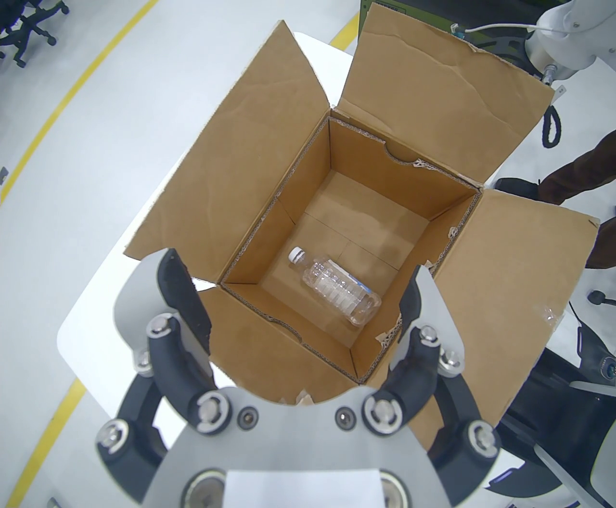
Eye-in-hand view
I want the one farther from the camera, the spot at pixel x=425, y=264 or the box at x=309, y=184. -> the box at x=309, y=184
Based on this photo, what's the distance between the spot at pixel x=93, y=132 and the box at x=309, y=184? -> 178.8 centimeters
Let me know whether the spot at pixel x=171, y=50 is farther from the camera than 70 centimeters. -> yes
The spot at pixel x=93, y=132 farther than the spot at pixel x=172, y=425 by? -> 92.2 centimeters
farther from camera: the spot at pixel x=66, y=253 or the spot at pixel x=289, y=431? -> the spot at pixel x=66, y=253
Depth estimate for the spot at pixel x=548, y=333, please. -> 19.7 centimeters
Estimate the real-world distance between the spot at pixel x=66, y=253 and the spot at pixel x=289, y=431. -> 185.6 centimeters
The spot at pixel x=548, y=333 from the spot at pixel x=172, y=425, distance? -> 63.5 centimeters
